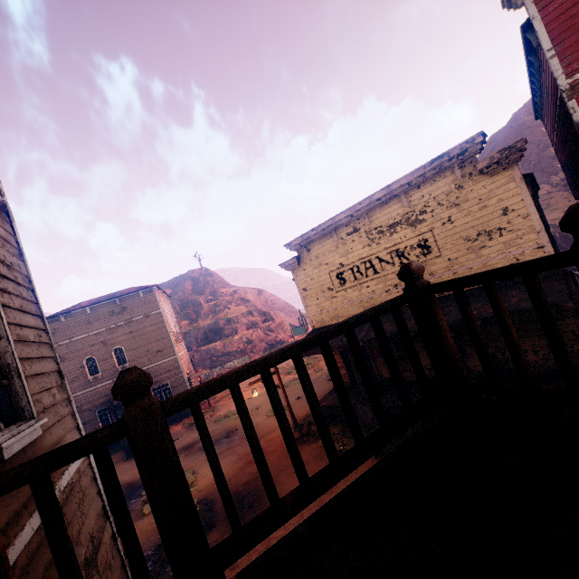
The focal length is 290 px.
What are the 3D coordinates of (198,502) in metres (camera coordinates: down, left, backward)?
(8.23, 3.51, -11.18)

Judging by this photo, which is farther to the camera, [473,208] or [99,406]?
[99,406]

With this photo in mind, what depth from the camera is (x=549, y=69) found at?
8.48m

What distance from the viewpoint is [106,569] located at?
3.62 metres

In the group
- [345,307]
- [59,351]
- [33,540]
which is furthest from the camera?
[59,351]

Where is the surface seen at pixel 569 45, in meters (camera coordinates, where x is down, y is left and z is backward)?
(-6.48, -7.44, -7.69)

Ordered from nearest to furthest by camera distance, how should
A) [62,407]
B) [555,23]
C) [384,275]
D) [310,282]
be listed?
[62,407], [555,23], [384,275], [310,282]

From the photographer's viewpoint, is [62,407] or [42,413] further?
[62,407]

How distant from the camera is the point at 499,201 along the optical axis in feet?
30.3

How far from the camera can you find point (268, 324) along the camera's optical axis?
47531mm

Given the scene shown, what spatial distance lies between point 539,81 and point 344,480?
16.5m

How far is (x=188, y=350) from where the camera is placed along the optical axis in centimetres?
4594

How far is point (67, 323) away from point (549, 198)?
161 ft

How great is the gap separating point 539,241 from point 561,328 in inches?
110

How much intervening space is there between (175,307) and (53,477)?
204 ft

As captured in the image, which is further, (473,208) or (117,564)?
(473,208)

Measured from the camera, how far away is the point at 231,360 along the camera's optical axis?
4078cm

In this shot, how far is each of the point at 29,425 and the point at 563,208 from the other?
40.6 meters

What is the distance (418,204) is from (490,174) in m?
2.32

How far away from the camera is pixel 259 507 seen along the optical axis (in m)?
9.66

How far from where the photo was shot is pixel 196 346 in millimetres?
46219

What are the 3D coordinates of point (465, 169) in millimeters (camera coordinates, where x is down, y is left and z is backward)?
(-3995, -5864, -9648)

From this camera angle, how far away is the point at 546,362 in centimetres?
930
